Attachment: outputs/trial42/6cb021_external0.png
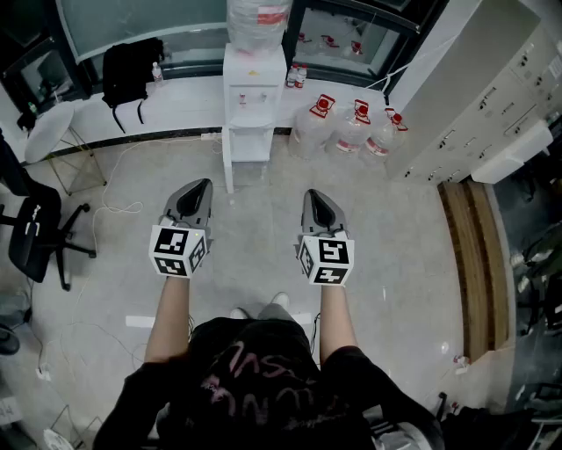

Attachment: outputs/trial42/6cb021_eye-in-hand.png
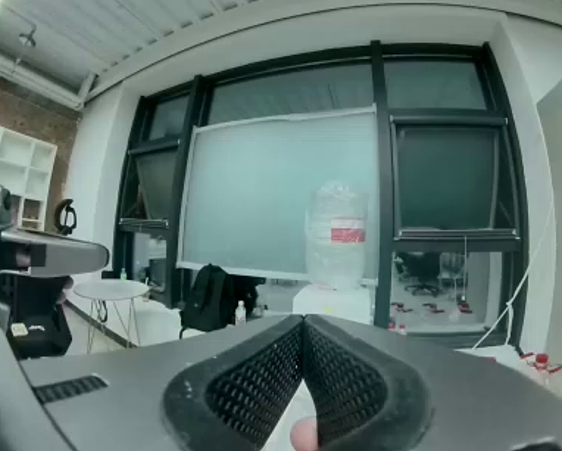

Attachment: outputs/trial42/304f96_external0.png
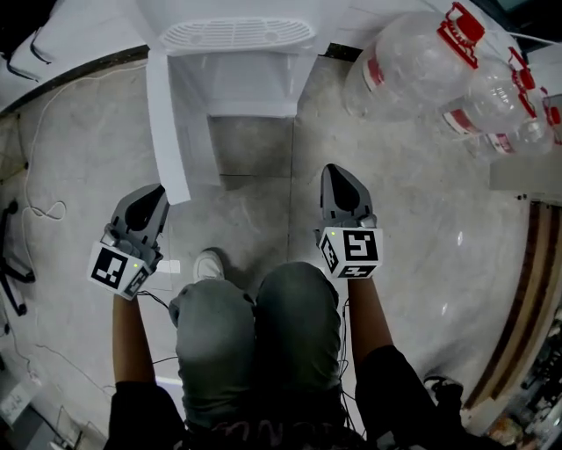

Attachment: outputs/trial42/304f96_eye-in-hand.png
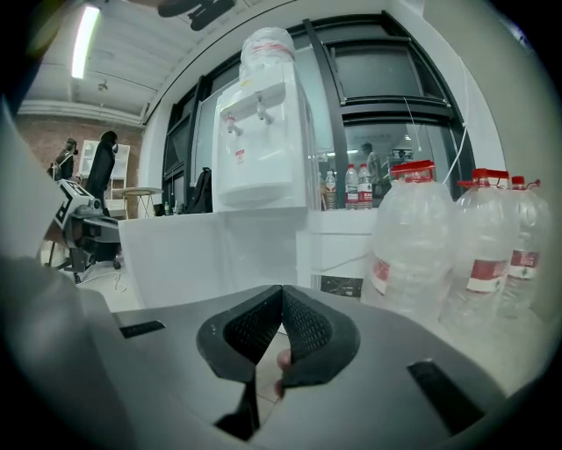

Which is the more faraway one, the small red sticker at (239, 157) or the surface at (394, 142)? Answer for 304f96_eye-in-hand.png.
The surface at (394, 142)
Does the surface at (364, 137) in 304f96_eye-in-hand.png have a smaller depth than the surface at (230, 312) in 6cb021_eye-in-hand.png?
Yes
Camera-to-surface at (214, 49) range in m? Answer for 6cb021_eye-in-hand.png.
1.60 m
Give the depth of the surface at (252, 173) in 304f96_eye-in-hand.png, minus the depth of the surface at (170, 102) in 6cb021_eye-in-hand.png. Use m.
-1.93 m
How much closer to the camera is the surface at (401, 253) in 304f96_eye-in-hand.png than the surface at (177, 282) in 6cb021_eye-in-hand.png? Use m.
1.64 m
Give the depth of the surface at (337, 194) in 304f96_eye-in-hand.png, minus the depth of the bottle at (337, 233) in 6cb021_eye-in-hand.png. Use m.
-0.12 m
